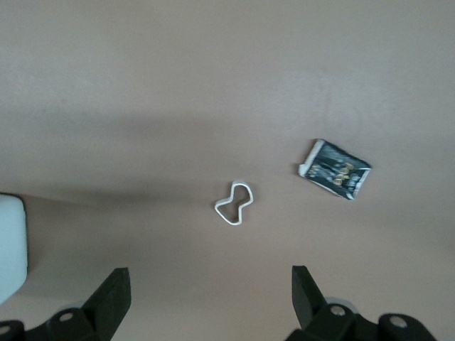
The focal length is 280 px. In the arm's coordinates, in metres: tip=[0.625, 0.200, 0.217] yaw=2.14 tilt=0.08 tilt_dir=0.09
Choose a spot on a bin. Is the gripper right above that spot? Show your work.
Bin: at (11, 244)
Going straight down, the gripper lands at: (225, 185)
Gap right in the picture ≈ -0.285 m
Gap up in the picture ≈ -0.071 m
Picture right, in the arm's axes = (cos(yaw), sin(yaw)) = (cos(2.14), sin(2.14)) = (-0.539, 0.842)
Picture up, in the arm's axes = (-sin(yaw), cos(yaw)) = (-0.842, -0.539)
Move = gap right · picture right + gap up · picture up = -0.285 · (-0.539, 0.842) + (-0.071) · (-0.842, -0.539) = (0.213, -0.202) m
Target = tip + move = (0.625, 0.200) + (0.213, -0.202) = (0.838, -0.002) m
Length of the move = √(0.213² + (-0.202)²) = 0.294 m
Lined up (within 0.02 m)? 0.294 ≥ 0.02, so no
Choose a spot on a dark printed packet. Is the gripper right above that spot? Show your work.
Dark printed packet: at (334, 170)
Going straight down, the gripper lands at: (225, 185)
Gap right in the picture ≈ 0.136 m
Gap up in the picture ≈ 0.025 m
Picture right, in the arm's axes = (cos(yaw), sin(yaw)) = (cos(2.14), sin(2.14)) = (-0.539, 0.842)
Picture up, in the arm's axes = (-sin(yaw), cos(yaw)) = (-0.842, -0.539)
Move = gap right · picture right + gap up · picture up = 0.136 · (-0.539, 0.842) + 0.025 · (-0.842, -0.539) = (-0.094, 0.101) m
Target = tip + move = (0.625, 0.200) + (-0.094, 0.101) = (0.531, 0.301) m
Length of the move = √((-0.094)² + 0.101²) = 0.138 m
Lined up (within 0.02 m)? 0.138 ≥ 0.02, so no
